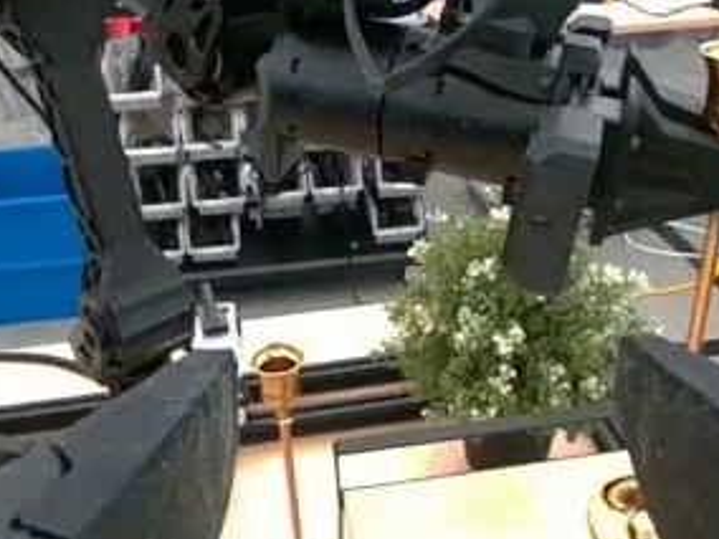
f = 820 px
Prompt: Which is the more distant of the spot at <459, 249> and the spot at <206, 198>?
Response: Depth comparison of the spot at <459, 249> and the spot at <206, 198>: the farther is the spot at <206, 198>.

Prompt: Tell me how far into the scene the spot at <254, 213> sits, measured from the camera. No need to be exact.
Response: The spot at <254, 213> lies at roughly 2.41 m from the camera.

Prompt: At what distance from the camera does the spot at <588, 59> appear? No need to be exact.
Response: Along the camera's viewing axis, the spot at <588, 59> is 0.31 m out.

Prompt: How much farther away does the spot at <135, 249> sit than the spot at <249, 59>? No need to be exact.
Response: Behind the spot at <249, 59>, at a greater camera distance, sits the spot at <135, 249>, by 0.26 m.

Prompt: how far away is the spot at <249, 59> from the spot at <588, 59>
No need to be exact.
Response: The direct distance between the spot at <588, 59> and the spot at <249, 59> works out to 0.14 m.

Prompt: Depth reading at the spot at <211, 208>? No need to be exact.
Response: The estimated depth of the spot at <211, 208> from the camera is 2.31 m.

